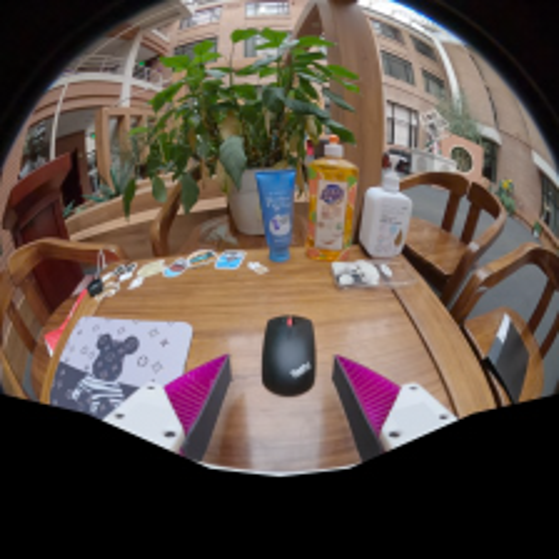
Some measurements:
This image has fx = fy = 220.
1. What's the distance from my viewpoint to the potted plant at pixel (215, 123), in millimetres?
558 millimetres.
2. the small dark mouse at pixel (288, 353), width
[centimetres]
It measures about 5.1 centimetres.
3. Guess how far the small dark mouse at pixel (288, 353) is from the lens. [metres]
About 0.211 metres.
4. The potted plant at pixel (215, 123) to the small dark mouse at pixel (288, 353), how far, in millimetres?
It comes to 715 millimetres.
